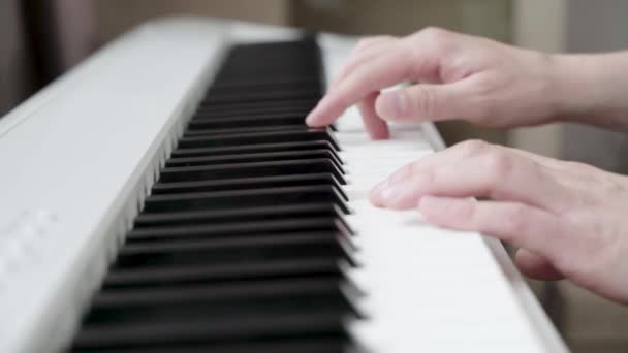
How long does the black piano key at column 218, row 294 measure from end to end?
Answer:
93mm
Where along the depth axis is the black piano key at column 218, row 294, counting from the camera?
Answer:
411mm
